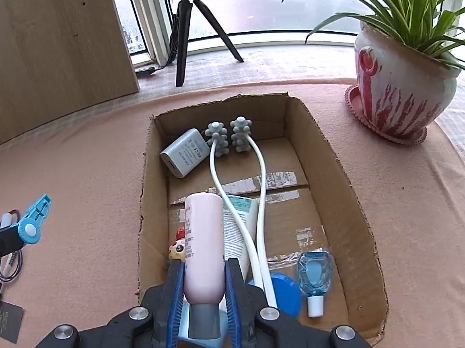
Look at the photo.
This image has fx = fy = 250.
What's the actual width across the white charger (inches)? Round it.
2 inches
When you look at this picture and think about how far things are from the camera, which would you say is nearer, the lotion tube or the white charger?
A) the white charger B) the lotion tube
B
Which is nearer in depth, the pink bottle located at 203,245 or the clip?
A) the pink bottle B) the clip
A
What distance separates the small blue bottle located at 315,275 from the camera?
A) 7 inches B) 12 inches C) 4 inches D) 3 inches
A
